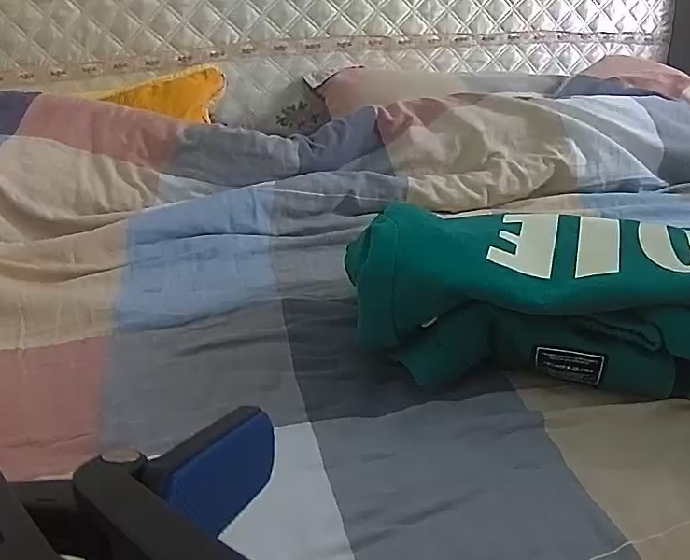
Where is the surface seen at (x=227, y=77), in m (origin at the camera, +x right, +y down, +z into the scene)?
(-0.224, -0.359, 1.213)

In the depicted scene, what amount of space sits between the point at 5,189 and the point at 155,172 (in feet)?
0.70

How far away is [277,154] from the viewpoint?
2.998 ft

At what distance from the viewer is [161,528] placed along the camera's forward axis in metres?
0.09

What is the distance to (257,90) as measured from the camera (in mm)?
1230

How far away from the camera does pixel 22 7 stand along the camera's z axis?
3.530ft

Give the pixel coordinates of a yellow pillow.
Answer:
(172, 96)

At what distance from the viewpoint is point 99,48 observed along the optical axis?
1.14m

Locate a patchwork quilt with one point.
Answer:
(36, 264)

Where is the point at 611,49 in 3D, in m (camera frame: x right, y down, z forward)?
(0.552, -0.496, 1.341)

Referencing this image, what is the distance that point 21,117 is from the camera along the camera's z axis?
88.6 cm

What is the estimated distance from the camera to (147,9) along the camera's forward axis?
113.0 centimetres

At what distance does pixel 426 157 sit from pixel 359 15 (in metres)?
0.47

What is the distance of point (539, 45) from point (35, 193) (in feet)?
3.27

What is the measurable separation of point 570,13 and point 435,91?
56.3 cm

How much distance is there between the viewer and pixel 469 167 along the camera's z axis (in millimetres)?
875
